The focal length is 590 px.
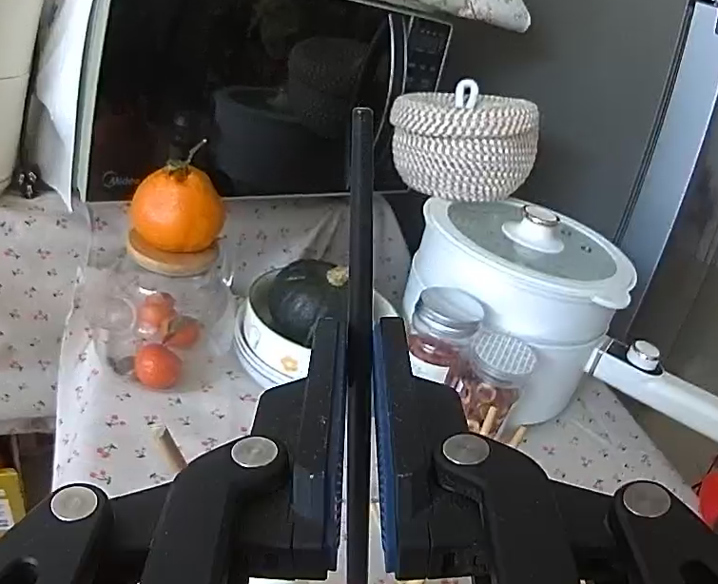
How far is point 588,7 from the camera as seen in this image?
0.72 m

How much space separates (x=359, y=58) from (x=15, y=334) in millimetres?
505

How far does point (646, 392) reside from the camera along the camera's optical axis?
1.748 feet

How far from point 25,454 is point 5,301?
0.718 ft

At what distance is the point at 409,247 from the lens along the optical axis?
2.978 feet

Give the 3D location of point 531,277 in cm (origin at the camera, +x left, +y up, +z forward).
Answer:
(-14.9, 1.0, 49.5)

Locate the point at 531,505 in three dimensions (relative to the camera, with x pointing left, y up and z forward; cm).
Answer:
(-2.2, -2.8, 7.0)

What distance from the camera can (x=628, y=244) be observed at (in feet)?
2.46

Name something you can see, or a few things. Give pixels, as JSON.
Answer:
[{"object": "black chopstick", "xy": [357, 268]}]

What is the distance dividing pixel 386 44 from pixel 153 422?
490 millimetres

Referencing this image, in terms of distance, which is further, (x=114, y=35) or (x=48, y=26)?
(x=48, y=26)

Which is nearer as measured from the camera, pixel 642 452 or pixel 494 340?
pixel 494 340

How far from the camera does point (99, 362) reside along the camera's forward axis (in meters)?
0.51

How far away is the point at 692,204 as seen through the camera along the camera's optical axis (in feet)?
2.40

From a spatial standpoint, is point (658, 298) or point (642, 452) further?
point (658, 298)

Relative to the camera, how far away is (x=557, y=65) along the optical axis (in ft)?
2.55

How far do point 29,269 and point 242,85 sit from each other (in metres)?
0.30

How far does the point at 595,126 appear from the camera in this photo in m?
0.75
